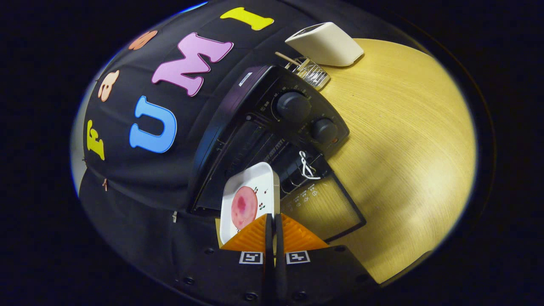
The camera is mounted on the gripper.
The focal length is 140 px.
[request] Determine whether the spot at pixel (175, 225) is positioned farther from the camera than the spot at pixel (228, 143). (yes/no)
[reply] yes
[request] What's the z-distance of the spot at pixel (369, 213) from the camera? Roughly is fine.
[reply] roughly 16 cm
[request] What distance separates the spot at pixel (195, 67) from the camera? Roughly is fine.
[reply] roughly 43 cm
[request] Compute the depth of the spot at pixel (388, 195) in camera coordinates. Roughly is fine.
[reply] roughly 15 cm
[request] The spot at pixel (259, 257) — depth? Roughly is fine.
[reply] roughly 6 cm
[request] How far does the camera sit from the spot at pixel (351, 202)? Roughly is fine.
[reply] roughly 19 cm
